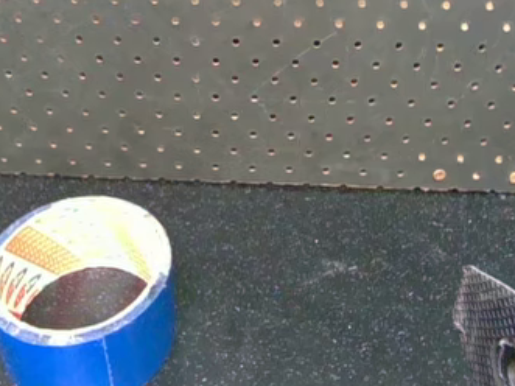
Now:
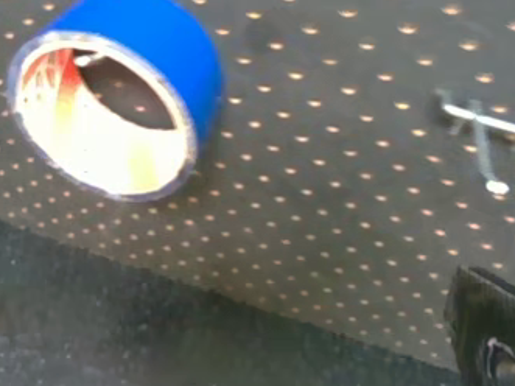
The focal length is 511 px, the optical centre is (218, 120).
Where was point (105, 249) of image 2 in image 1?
out of view
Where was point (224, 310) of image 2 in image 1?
[72, 186]
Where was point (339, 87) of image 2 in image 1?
out of view
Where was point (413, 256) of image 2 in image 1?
[206, 23]
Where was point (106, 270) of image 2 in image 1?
out of view
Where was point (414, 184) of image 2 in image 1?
out of view
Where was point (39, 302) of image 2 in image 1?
out of view
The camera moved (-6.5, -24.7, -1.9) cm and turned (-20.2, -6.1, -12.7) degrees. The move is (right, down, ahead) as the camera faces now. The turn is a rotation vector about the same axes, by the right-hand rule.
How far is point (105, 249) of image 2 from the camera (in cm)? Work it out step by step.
Same point in image 1: out of view, so can't triangulate
Depth by eye ≈ 39.9 cm
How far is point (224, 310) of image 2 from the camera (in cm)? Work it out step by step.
Same point in image 1: (72, 186)
Lens distortion: small
Corrected for the turn = (72, 186) rotated by (20.2, 6.1, 12.7) degrees = (136, -23)
Disparity in y = -23 − 310 = -333 px
Pixels from centre = -23 − 120 = -143 px
Depth = (focal length × move down − pixels from centre × move ahead) / disparity = (511 × (-24.7) − (-143) × (-1.9)) / (-333) = (-12621.7 − 271.7) / (-333) = -12893.4 / (-333) = 38.7 cm
